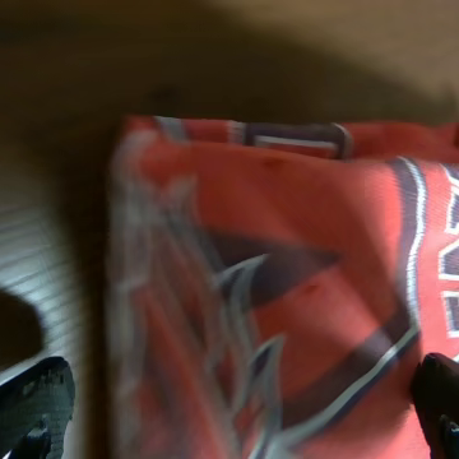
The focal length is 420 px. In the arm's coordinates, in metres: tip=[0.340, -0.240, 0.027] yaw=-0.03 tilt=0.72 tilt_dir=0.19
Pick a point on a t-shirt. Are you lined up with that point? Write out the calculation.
T-shirt: pixel (334, 249)
Spot straight below the gripper: (241, 376)
Offset right in the picture ≈ 0.015 m
Offset up in the picture ≈ 0.030 m
Picture right, in the arm's axes = (cos(yaw), sin(yaw)) = (cos(-0.03), sin(-0.03)) = (1.000, -0.030)
Picture up, in the arm's axes = (-sin(yaw), cos(yaw)) = (0.030, 1.000)
Move = offset right × picture right + offset up × picture up = 0.015 × (1.000, -0.030) + 0.030 × (0.030, 1.000) = (0.016, 0.030) m
Target = tip + move = (0.340, -0.240) + (0.016, 0.030) = (0.356, -0.210) m
Distance to move = √(0.016² + 0.030²) = 0.034 m
Lined up (within 0.02 m)? 0.034 ≥ 0.02, so no
